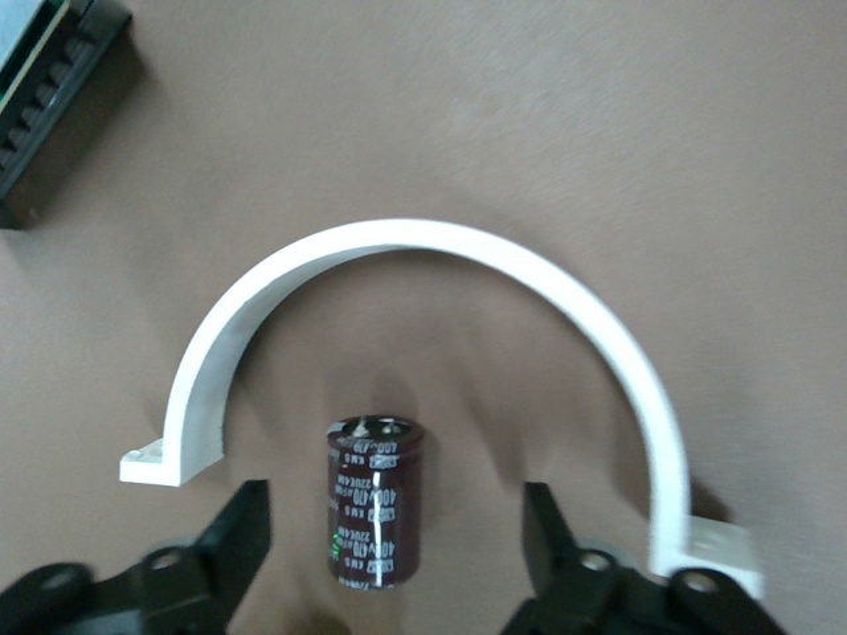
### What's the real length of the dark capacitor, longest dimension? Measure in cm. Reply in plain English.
I'd say 5.1 cm.

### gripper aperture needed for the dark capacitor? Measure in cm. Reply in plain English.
I'd say 2.7 cm.

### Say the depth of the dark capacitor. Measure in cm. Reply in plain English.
Close to 14.7 cm.

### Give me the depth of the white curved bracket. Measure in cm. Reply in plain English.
That's 14.0 cm.

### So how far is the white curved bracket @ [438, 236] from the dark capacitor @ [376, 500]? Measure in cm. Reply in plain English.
The distance is about 7.7 cm.

